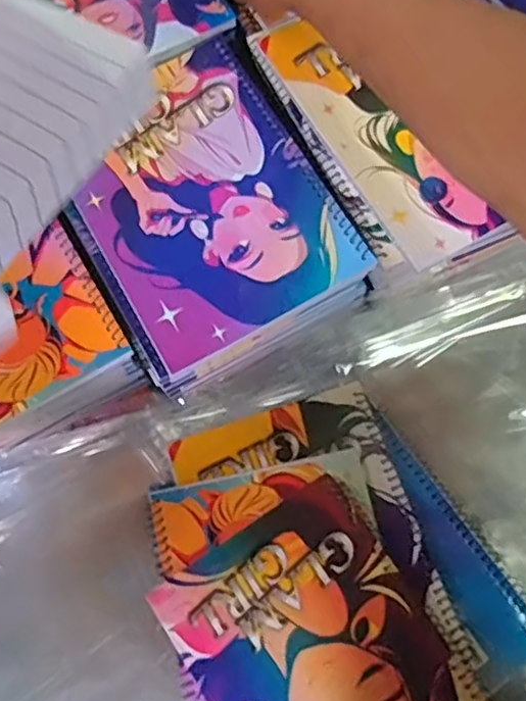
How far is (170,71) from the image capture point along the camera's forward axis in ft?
1.430

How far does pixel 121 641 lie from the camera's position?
17.23 inches

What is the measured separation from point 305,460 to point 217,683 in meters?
0.150

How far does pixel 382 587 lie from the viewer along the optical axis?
427mm

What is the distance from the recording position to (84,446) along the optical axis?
1.466 ft

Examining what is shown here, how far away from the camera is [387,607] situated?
1.390 feet

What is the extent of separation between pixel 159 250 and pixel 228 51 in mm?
156

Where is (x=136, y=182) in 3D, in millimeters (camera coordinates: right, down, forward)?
(-83, -110, 412)

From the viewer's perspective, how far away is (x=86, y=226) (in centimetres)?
40.3

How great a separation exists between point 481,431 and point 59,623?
0.328 meters

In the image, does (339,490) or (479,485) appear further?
(479,485)

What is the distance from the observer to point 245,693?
409 millimetres

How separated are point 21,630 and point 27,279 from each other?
9.31 inches

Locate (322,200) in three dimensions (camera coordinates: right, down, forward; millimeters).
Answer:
(37, -97, 416)

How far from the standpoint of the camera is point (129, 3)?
1.468 ft

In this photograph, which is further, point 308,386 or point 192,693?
point 308,386

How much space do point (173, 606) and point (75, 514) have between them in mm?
92

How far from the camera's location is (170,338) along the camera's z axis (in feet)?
1.270

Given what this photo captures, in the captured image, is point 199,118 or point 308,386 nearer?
point 199,118

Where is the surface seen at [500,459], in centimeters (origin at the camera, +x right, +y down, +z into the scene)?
(17.1, 7.8, 48.8)

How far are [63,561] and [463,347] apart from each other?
1.073ft
